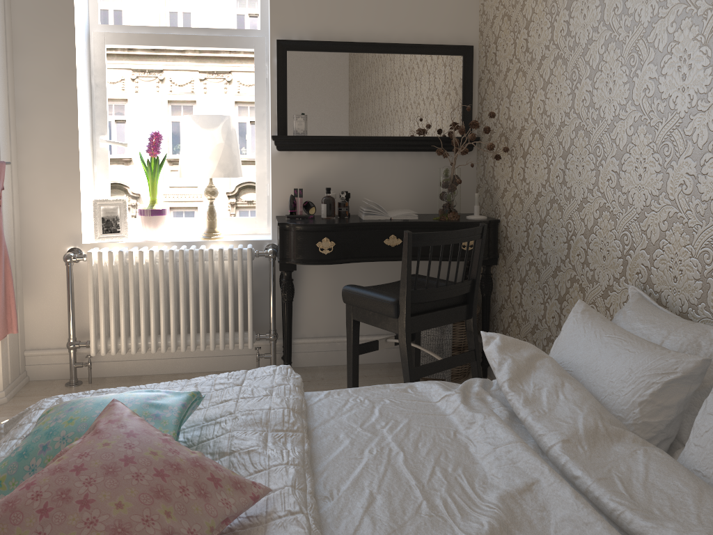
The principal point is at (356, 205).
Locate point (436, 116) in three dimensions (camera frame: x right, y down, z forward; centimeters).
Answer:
(44, -48, 334)

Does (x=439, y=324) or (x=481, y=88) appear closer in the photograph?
(x=439, y=324)

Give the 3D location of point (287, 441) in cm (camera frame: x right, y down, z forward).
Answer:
(-15, 50, 132)

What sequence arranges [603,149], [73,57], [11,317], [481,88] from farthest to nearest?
1. [481,88]
2. [73,57]
3. [11,317]
4. [603,149]

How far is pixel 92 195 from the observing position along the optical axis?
130 inches

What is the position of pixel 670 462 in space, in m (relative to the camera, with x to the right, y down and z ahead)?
(0.59, 0.48, 1.16)

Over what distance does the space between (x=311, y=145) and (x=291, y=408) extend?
76.7 inches

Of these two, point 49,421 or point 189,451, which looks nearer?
point 189,451

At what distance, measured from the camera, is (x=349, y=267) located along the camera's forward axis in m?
3.33

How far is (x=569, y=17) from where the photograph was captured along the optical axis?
237cm

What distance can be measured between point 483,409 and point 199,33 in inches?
104

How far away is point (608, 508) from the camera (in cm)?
107

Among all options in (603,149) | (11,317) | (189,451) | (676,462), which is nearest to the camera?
(189,451)

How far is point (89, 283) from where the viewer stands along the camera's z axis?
297 centimetres

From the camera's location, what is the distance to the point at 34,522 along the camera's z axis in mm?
874

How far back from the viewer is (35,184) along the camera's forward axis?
3.05m

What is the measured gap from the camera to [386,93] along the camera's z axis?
3.28m

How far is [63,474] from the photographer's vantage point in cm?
93

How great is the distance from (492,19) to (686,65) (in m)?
1.55

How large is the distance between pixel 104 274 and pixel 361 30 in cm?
180

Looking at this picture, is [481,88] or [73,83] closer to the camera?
[73,83]

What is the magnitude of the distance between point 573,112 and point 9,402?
2.78 m

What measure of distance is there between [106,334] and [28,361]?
448 millimetres
